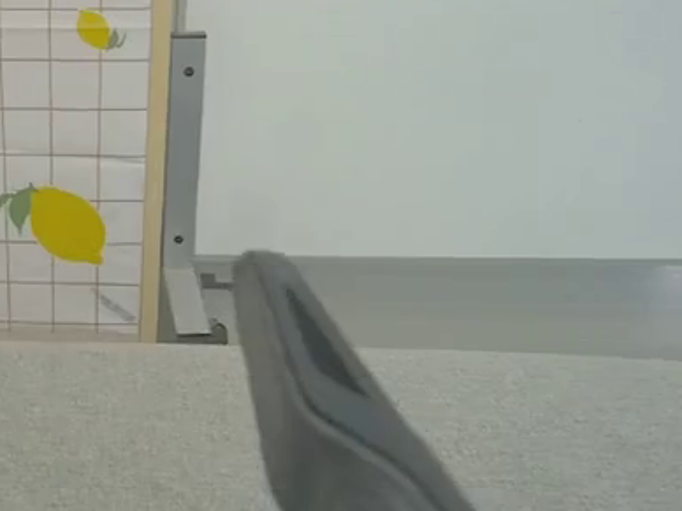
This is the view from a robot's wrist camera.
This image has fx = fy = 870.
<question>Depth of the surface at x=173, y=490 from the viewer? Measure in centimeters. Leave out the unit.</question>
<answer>33.0</answer>
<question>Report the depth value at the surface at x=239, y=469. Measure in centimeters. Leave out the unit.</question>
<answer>35.0</answer>
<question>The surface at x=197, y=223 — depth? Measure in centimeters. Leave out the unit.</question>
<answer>107.7</answer>
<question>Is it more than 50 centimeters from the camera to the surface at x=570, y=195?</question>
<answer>Yes</answer>
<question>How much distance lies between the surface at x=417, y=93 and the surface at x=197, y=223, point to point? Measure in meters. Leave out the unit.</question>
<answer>0.291</answer>
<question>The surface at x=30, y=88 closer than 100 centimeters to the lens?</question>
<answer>Yes</answer>
